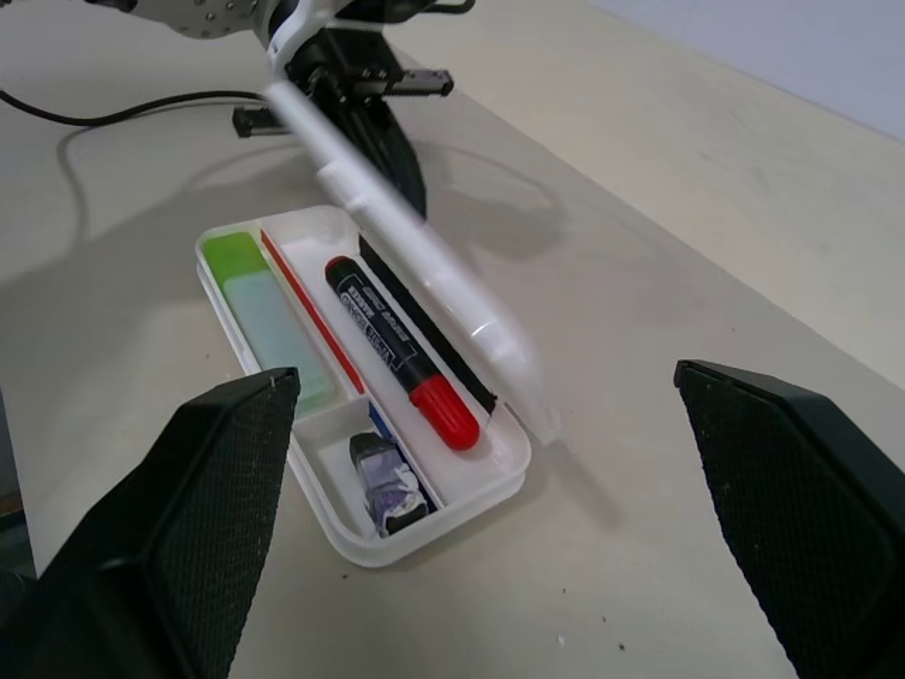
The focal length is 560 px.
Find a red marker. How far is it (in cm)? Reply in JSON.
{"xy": [431, 395], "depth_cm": 25.3}
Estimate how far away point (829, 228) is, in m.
0.445
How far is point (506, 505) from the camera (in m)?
0.231
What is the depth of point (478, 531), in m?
0.221
